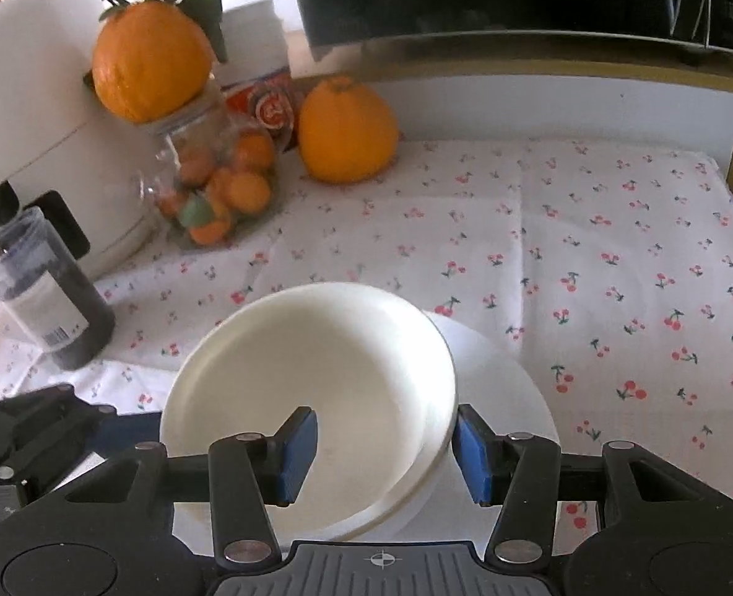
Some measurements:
**How far is it from the surface at (327, 362) over to the surface at (348, 302)?**
~28 millimeters

**please estimate depth for the surface at (675, 485)**
~65 millimeters

**Which has the lower depth value, the surface at (57, 123) or the surface at (327, 362)?**
the surface at (327, 362)

**Please determine whether the surface at (660, 390) is closer to the camera than the surface at (639, 108).**
yes

**For this image, determine the depth of the surface at (348, 302).**
~182 millimeters

**Find the distance between the surface at (431, 289) and the camera.**
~321 millimeters

**What's the distance between the surface at (639, 108) and the surface at (431, 289)?**
~320 millimeters

